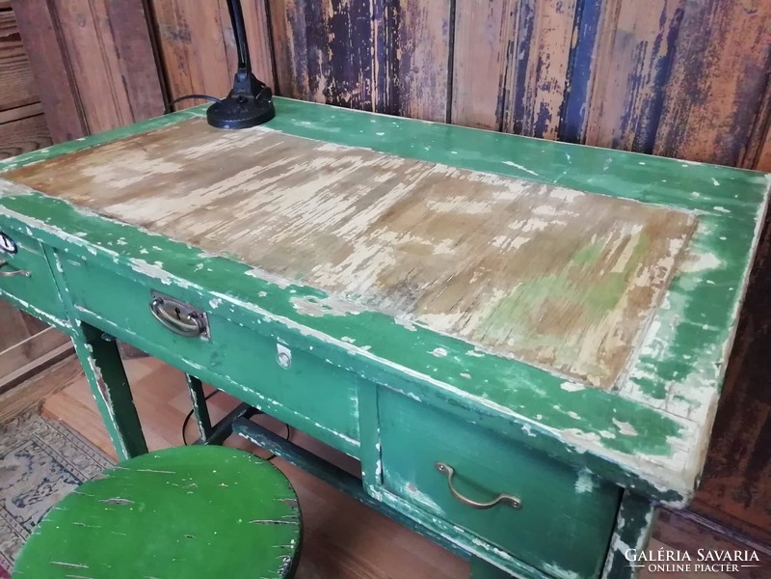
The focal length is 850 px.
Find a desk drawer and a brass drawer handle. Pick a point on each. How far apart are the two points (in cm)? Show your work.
Desk drawer: pixel (225, 354), depth: about 119.4 cm
Brass drawer handle: pixel (470, 502), depth: about 101.9 cm
Gap in the image plane: about 36.6 cm
Depth gap = 119.4 - 101.9 = 17.5 cm
Total distance = sqrt(gap in the image plane^2 + depth gap^2) = sqrt(36.6^2 + 17.5^2) = 40.6 cm
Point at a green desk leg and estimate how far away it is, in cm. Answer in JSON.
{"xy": [103, 374], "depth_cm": 146.6}
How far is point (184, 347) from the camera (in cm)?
124.3
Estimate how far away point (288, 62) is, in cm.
175.8
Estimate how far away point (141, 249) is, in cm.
117.5
